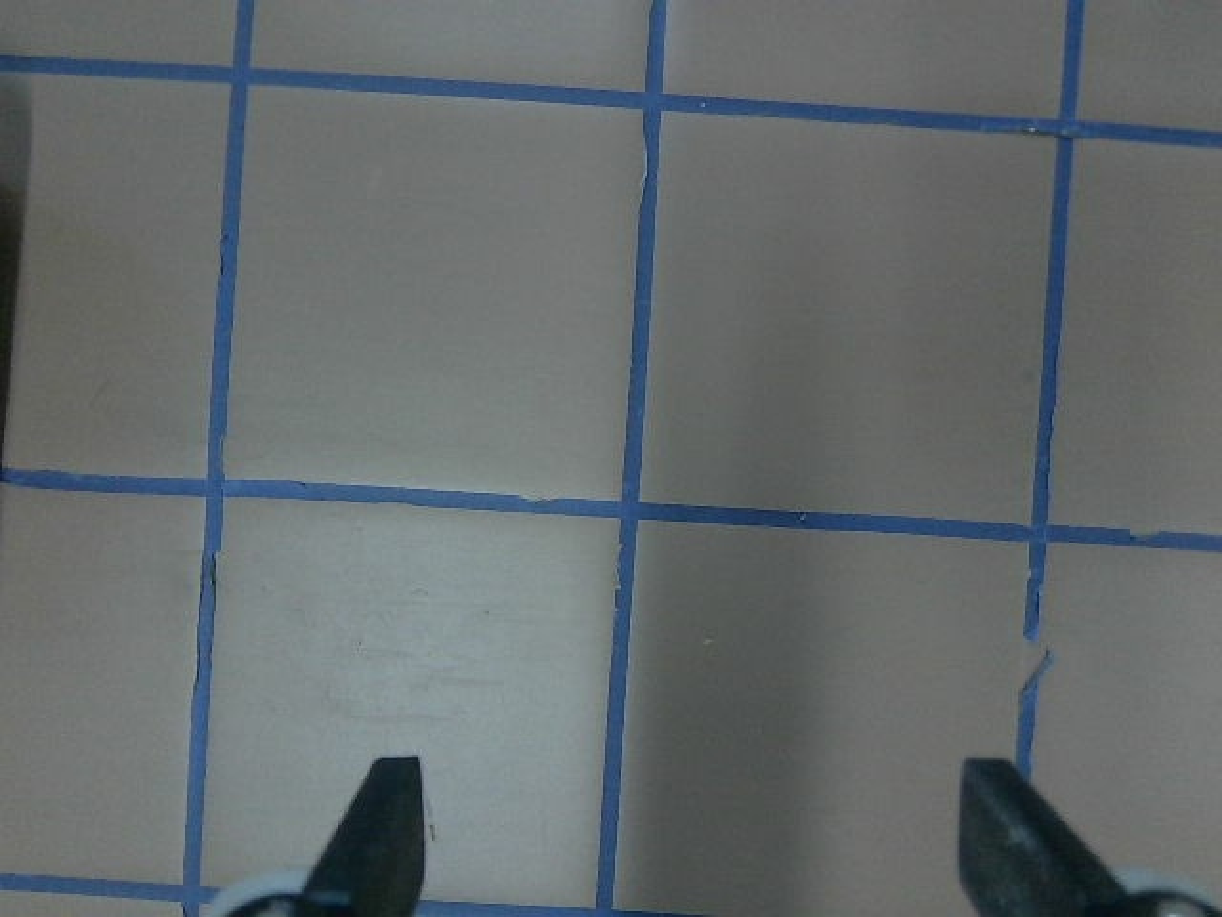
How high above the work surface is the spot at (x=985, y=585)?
0.0 centimetres
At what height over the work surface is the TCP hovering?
35.0 centimetres
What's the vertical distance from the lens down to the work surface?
50.9 centimetres
